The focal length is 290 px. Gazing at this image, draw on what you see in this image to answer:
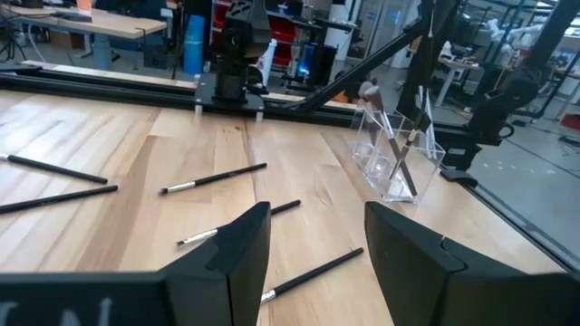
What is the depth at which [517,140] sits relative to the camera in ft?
13.40

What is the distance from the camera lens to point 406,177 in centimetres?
38.0

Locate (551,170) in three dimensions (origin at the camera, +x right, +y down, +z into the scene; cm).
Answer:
(297.0, 5.9, 332.7)

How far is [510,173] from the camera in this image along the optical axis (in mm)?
2972

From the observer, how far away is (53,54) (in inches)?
105.64

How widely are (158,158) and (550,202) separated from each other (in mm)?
3281

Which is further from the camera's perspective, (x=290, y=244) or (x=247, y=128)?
(x=247, y=128)

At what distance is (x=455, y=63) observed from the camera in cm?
423.4

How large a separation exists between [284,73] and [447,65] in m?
2.48

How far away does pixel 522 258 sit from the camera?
1.062 feet

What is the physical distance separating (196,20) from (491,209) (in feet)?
10.84

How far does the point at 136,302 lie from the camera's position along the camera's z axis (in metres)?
0.03

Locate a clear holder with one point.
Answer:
(395, 155)

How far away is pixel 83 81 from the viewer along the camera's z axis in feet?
1.64

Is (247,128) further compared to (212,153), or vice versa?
(247,128)

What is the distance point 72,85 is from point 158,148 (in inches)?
8.74

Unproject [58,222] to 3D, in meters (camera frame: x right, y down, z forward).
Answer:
(-0.193, 0.047, 0.240)

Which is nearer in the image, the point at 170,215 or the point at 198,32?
the point at 170,215
